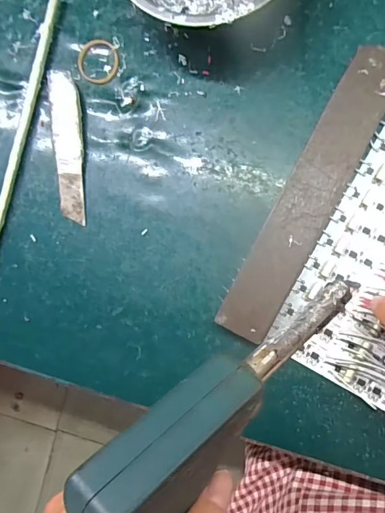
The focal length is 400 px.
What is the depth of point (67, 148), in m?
0.28
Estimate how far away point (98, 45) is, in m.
0.28
